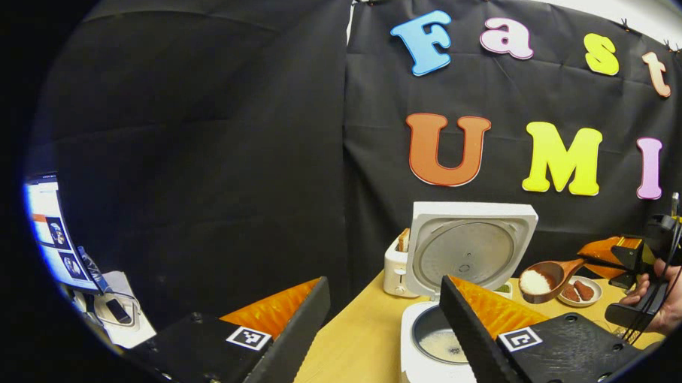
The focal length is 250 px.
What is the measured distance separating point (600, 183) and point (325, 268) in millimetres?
1167

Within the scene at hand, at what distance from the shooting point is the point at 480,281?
39.2 cm

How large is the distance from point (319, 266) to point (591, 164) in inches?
45.68

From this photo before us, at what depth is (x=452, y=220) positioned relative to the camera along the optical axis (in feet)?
1.136

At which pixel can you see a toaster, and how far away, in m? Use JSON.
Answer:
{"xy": [395, 266], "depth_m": 0.611}

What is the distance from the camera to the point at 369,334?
0.477 meters

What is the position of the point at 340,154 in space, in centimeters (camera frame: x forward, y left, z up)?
(94.6, 0.6, 16.7)

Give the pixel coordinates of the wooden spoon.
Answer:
(549, 276)

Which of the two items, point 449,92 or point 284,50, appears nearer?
point 284,50

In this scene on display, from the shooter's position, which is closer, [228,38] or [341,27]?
[228,38]

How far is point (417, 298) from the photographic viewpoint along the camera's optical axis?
61.2 centimetres

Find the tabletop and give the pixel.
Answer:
[351, 369]

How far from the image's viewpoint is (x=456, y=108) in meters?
0.768

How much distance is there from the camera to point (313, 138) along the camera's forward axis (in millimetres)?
855

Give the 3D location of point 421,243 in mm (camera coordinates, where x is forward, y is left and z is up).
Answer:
(378, -131, -102)

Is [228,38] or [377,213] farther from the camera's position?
[377,213]

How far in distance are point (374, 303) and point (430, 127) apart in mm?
718

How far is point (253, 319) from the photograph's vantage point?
0.098 m

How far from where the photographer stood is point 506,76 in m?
0.634

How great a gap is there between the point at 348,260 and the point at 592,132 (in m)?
1.203

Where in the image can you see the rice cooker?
(422, 378)

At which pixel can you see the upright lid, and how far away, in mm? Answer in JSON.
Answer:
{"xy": [472, 248], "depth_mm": 363}
